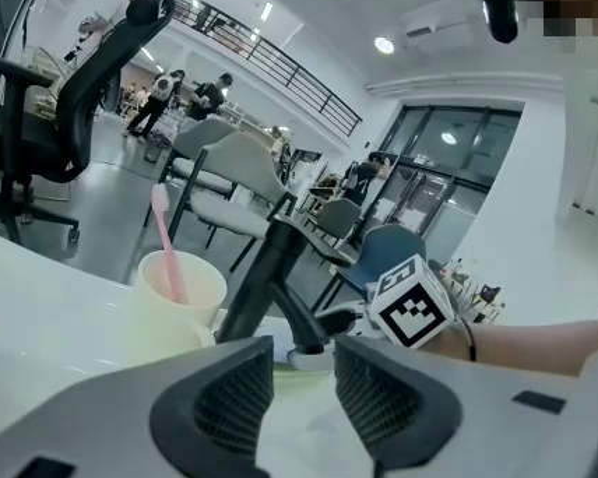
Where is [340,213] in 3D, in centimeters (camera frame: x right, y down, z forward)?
(42.5, -26.8, 213.8)

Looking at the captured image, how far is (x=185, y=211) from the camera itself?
64.79 inches

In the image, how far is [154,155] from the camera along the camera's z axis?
2471 mm

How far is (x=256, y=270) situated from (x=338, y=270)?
3.026 ft

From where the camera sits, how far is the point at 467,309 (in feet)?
6.527

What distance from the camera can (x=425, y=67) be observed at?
12.653 ft

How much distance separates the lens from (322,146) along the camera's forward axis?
602.3 centimetres

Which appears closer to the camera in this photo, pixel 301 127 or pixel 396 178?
pixel 396 178

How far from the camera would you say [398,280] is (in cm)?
20.6

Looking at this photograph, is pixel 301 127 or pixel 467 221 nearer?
pixel 467 221

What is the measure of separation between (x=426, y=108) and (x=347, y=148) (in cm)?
242.1

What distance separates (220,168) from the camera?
38.52 inches

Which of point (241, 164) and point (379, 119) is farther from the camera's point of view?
point (379, 119)

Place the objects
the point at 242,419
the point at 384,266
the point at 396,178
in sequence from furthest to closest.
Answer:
the point at 396,178, the point at 384,266, the point at 242,419

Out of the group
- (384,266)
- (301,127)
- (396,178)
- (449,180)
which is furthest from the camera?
(301,127)

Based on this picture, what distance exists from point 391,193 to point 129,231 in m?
4.887

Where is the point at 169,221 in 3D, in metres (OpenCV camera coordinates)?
(-0.914, -0.121, 1.361)

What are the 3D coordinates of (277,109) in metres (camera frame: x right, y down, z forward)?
(-0.570, -3.323, 4.886)

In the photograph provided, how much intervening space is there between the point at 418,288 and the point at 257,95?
18.917 feet

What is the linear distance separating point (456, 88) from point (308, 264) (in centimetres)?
505.6

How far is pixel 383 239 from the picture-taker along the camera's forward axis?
129.7 cm

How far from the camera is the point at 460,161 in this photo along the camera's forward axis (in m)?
3.429

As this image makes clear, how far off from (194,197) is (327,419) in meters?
0.814
